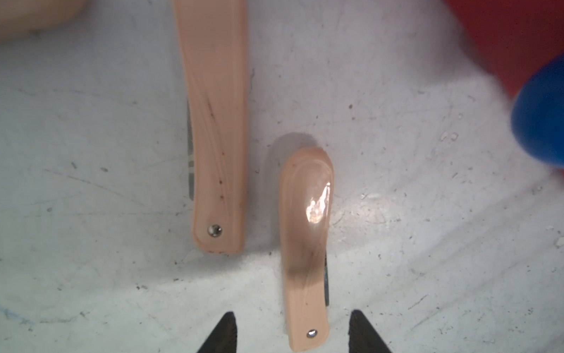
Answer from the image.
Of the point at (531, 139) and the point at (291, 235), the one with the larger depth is the point at (291, 235).
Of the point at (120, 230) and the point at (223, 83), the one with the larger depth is the point at (120, 230).
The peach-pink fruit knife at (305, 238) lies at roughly 99 mm from the camera.
